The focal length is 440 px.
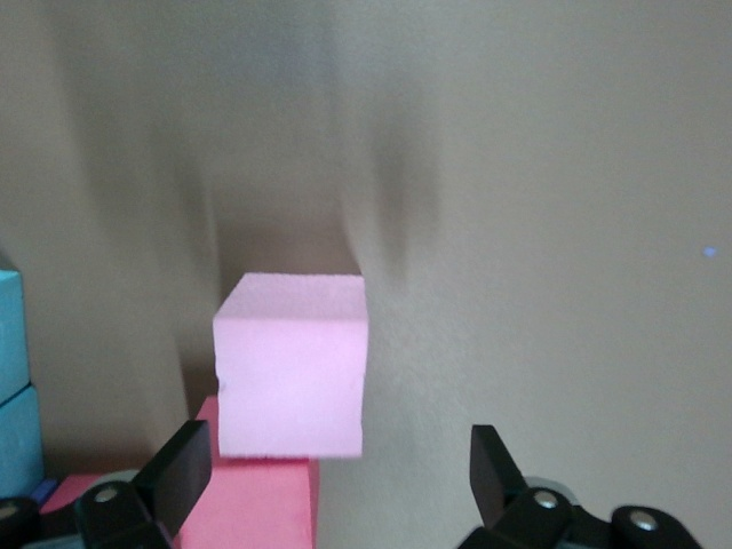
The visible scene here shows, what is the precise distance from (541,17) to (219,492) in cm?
24.9

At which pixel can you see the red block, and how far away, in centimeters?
(259, 503), 18.6 centimeters

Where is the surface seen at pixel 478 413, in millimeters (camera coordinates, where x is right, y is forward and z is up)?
(62, 252, -77)

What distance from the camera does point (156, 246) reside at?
0.22 m

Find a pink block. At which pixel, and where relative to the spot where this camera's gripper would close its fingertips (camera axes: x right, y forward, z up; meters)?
(293, 363), offset (-0.017, -0.003, 0.032)

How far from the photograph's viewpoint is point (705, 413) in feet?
0.85

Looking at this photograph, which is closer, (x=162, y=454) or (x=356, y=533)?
(x=162, y=454)

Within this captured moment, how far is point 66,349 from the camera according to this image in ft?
0.75

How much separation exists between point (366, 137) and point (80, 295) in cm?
16.2

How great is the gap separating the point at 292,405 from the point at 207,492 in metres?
0.06

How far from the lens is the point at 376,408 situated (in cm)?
24.8

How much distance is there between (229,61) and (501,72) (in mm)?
123

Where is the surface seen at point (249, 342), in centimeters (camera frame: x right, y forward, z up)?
(-4.3, 15.8, -2.3)

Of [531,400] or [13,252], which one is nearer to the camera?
[13,252]

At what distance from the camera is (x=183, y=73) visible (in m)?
0.20

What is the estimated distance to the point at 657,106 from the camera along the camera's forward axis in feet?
0.69

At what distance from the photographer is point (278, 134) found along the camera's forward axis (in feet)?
0.67

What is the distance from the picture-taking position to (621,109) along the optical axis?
209 mm
